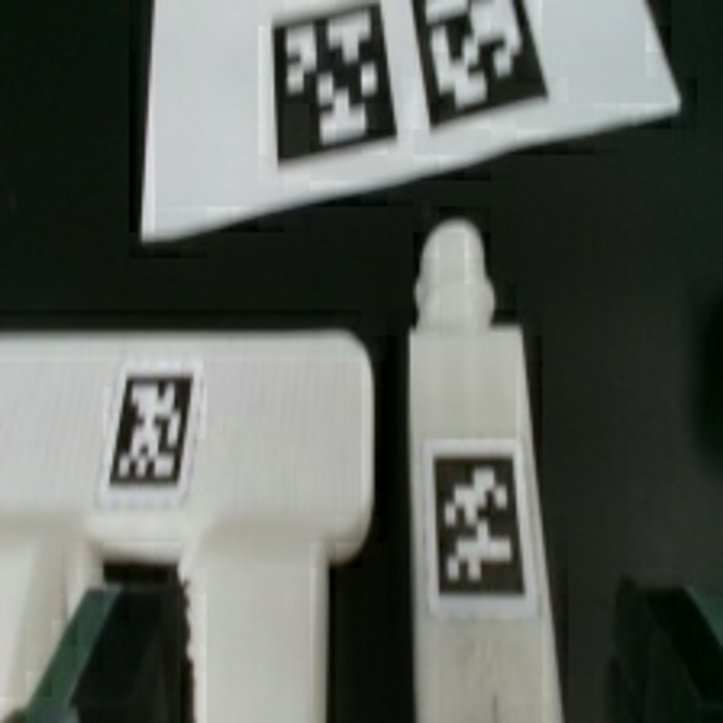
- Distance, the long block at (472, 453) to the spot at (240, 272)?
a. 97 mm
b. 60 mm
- a.
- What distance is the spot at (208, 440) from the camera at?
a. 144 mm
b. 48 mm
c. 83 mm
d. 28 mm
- a.
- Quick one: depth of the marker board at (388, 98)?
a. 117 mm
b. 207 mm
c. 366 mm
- b.
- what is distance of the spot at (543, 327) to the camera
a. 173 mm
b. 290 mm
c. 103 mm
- a.
